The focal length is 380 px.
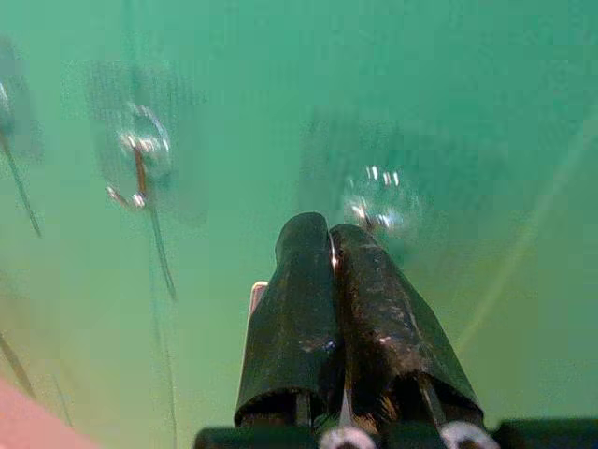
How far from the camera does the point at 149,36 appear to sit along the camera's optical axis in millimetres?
127

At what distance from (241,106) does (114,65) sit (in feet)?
0.181

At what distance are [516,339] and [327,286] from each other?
0.086 meters

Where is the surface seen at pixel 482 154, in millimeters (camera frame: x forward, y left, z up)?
(100, -49, 17)

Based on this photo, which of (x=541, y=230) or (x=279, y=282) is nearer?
(x=279, y=282)

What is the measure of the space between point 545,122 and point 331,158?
5.7 centimetres

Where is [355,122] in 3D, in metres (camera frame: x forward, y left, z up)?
(0.111, -0.017, 0.029)

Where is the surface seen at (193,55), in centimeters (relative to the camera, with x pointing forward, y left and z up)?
(12.4, 3.4, 5.4)

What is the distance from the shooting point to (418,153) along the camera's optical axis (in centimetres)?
10.7

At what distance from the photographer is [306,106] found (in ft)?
0.377

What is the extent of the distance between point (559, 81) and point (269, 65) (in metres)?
0.076

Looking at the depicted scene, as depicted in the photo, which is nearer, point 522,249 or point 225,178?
point 522,249

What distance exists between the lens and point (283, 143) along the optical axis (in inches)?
4.90

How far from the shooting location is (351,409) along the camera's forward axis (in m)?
0.065

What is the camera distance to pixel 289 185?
5.17 inches

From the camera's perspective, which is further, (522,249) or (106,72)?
(106,72)

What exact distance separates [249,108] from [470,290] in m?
0.093

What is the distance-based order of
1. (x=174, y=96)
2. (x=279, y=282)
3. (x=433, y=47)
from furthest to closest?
1. (x=174, y=96)
2. (x=433, y=47)
3. (x=279, y=282)

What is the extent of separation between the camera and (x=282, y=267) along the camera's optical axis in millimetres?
79

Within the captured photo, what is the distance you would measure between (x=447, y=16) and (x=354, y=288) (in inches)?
2.70

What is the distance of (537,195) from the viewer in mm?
99

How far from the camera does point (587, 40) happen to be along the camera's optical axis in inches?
3.18

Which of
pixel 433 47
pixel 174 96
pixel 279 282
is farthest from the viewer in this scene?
pixel 174 96
